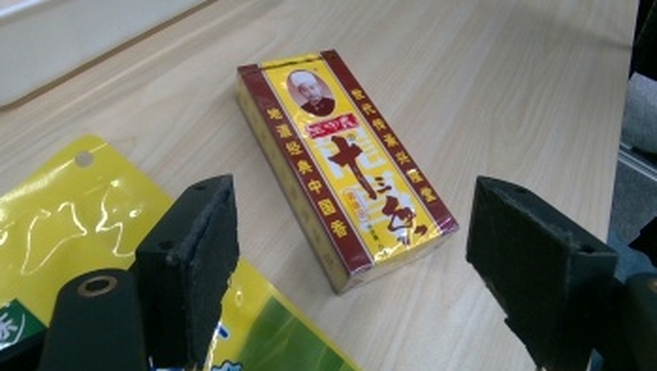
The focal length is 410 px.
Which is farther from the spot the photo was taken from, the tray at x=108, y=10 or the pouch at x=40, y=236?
tray
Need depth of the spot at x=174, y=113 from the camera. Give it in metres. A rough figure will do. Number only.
0.21
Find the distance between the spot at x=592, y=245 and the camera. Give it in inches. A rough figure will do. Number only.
3
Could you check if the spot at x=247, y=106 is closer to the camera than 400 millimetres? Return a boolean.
True
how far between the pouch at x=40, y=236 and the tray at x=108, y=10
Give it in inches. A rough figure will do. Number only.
4
